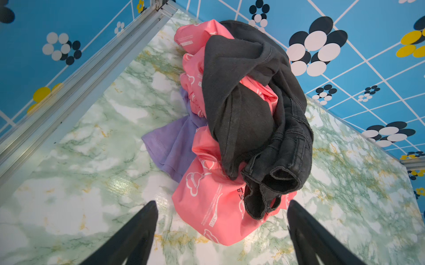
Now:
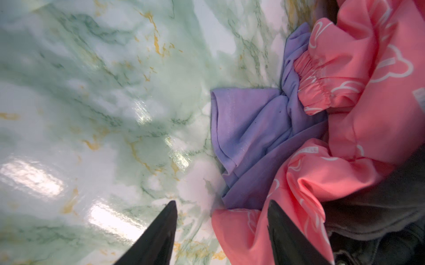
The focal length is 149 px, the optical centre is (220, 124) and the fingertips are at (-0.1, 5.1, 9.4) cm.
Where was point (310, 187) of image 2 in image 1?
[206, 150]
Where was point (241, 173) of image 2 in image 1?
[183, 171]
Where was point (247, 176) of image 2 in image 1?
[185, 169]
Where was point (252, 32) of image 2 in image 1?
[154, 100]
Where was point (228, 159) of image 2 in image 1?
[163, 165]
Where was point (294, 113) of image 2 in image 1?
[194, 120]
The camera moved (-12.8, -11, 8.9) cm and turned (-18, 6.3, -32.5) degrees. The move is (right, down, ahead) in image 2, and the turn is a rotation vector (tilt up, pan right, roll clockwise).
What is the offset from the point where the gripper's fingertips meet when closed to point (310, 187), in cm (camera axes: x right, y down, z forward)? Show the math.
In image 1: (206, 150)
Lens distortion: small
Corrected for the turn = (206, 150) rotated by (18, -6.3, 32.5) degrees = (191, 89)
Shift in x = 191 - 310 = -119 px
Pixels from centre = 191 - 220 = -29 px
Depth = (focal length * move right - pixels from centre * move ahead) / shift = (149 * (-12.8) - (-29) * 8.9) / (-119) = (-1907.2 - (-258.1)) / (-119) = -1649.1 / (-119) = 13.9 cm
Right of the camera ~ 8.4 cm
Down from the camera ~ 5.6 cm
From the fingertips = (right, down, depth) - fingertips = (8.4, 5.6, 13.9) - (-0.1, 5.1, 9.4) = (8.5, 0.5, 4.5) cm
Between the fingers? no
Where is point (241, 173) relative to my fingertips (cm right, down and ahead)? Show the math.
In image 1: (183, 171)
Lens distortion: small
Corrected for the turn = (183, 171) rotated by (18, -6.3, 32.5) degrees = (160, 94)
Shift in x = 160 - 241 = -81 px
Pixels from centre = 160 - 220 = -60 px
Depth = (focal length * move right - pixels from centre * move ahead) / shift = (149 * (-12.8) - (-60) * 8.9) / (-81) = (-1907.2 - (-534)) / (-81) = -1373.2 / (-81) = 17.0 cm
Right of the camera ~ 2.4 cm
Down from the camera ~ 5.3 cm
From the fingertips = (right, down, depth) - fingertips = (2.4, 5.3, 17.0) - (-0.1, 5.1, 9.4) = (2.5, 0.2, 7.6) cm
Between the fingers? no
